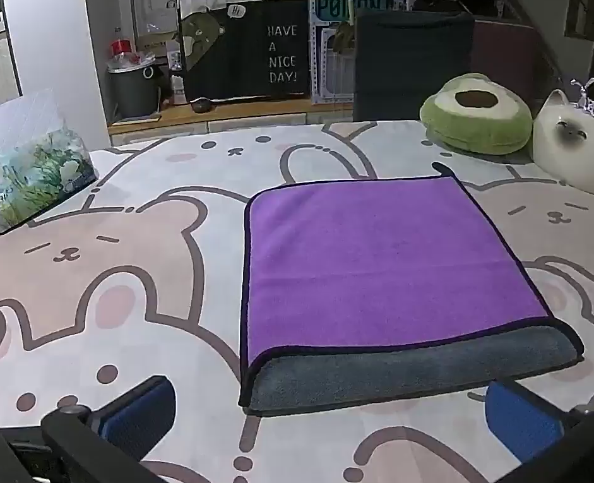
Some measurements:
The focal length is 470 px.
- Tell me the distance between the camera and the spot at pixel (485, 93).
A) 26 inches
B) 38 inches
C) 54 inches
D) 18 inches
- A) 26 inches
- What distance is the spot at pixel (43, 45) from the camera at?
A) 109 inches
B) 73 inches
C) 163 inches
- B) 73 inches
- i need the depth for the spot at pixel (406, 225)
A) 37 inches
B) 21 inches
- B) 21 inches
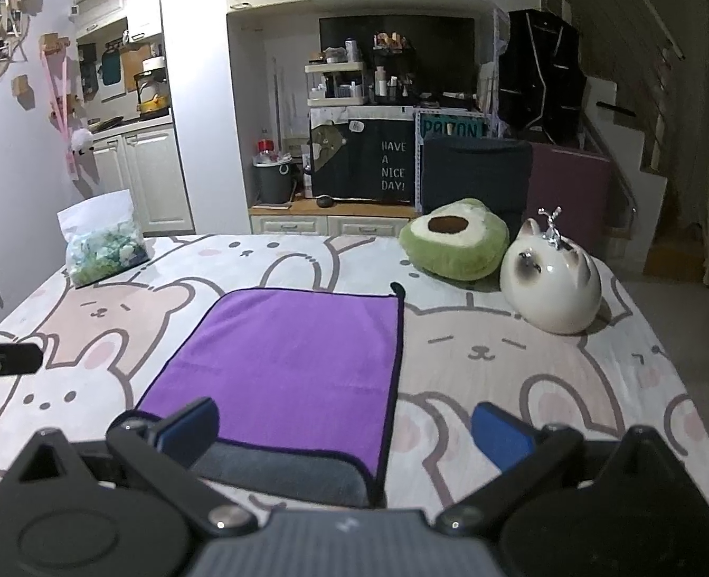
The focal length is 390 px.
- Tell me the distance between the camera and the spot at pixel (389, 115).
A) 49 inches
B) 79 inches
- B) 79 inches
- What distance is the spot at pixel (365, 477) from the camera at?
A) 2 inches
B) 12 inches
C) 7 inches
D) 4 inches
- B) 12 inches
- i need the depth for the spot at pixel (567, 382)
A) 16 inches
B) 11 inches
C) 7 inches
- A) 16 inches
